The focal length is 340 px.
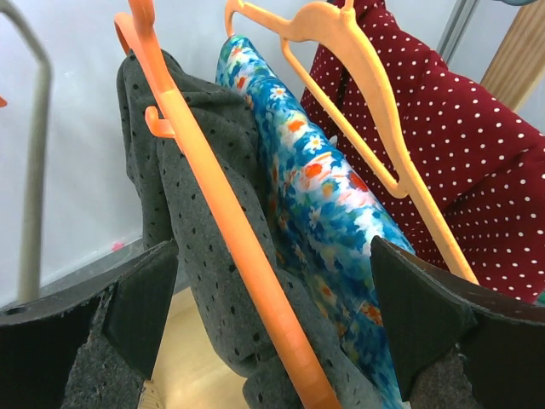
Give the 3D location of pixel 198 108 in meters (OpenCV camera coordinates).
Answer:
(-0.067, -0.082, 0.282)

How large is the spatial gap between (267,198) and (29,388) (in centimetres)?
27.7

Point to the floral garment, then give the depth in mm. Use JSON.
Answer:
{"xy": [332, 221], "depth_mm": 246}

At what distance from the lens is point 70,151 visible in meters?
0.467

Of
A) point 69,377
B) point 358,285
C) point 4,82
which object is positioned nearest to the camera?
point 69,377

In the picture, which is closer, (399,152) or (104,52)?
(399,152)

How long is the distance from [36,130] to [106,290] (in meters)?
0.441

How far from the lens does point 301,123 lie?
0.942 feet

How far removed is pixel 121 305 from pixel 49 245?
58.9 centimetres

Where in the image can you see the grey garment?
(183,231)

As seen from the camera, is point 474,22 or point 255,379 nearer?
point 255,379

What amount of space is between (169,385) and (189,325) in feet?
0.305

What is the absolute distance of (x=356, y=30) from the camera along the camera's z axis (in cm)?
16.0

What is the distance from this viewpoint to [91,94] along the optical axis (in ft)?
1.394

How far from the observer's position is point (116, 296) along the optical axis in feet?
0.305

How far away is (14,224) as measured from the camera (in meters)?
0.504

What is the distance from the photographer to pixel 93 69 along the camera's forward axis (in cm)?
40.4

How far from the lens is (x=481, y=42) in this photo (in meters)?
0.658

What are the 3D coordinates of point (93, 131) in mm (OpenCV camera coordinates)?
(-258, -104, 463)
